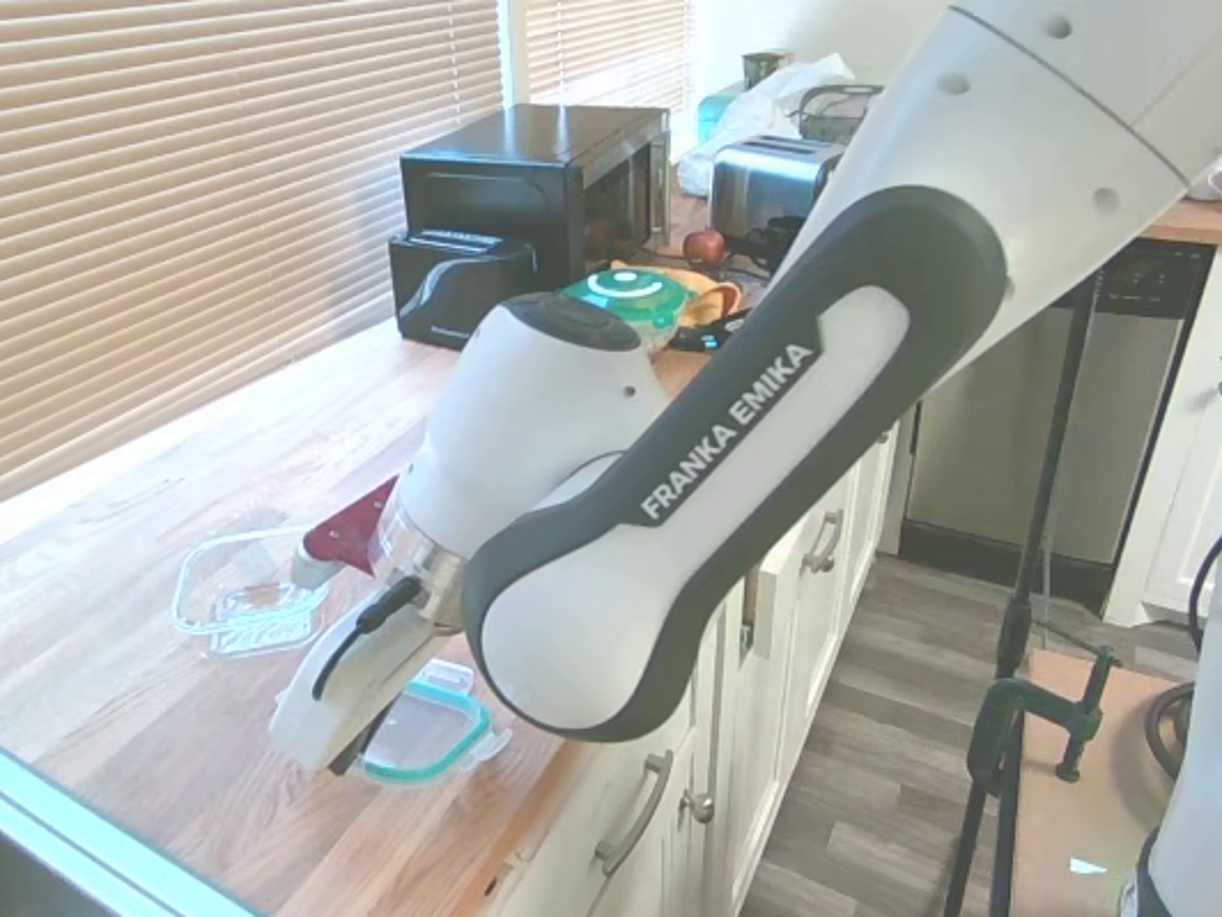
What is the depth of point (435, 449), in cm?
45.4
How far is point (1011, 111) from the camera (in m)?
0.30
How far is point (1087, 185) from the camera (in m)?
0.30
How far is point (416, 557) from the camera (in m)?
0.47
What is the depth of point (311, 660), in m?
0.45
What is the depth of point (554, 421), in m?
0.42
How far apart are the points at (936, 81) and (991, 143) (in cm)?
3.3
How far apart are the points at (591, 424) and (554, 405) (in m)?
0.02
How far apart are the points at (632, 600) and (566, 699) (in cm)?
4.9
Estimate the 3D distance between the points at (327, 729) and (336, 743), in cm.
2.1
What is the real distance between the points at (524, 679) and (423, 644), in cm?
17.3
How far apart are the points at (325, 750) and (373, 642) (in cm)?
6.0
